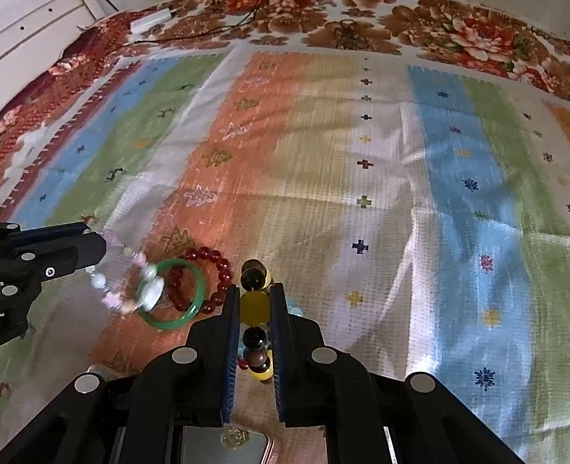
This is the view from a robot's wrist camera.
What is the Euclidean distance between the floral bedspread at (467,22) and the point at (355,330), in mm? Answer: Somewhere around 824 mm.
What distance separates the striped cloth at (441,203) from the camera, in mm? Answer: Close to 329 mm.
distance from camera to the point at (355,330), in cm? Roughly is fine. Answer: It's roughly 26 cm from the lens.
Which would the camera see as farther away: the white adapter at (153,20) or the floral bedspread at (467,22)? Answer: The white adapter is deeper.
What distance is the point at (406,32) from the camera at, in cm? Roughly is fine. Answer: It's roughly 62 cm from the lens.
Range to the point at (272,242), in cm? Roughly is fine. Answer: I'd say 32 cm.
